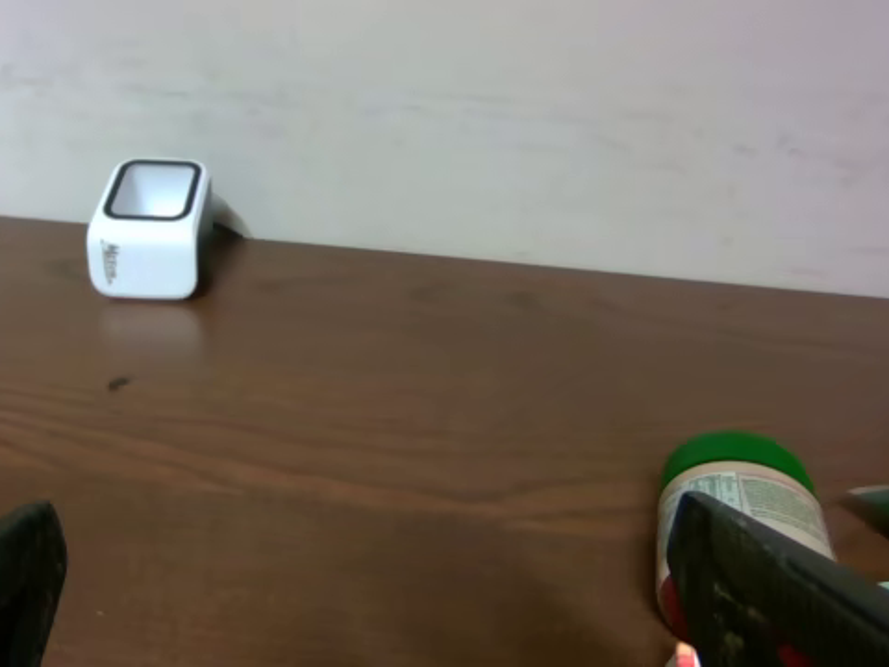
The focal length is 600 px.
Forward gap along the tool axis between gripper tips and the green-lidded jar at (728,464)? About 15.2 cm, forward only.
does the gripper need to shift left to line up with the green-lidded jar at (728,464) no
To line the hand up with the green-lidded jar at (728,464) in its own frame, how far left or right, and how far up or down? It's 16.9 cm right and 9.7 cm down in the gripper's frame.
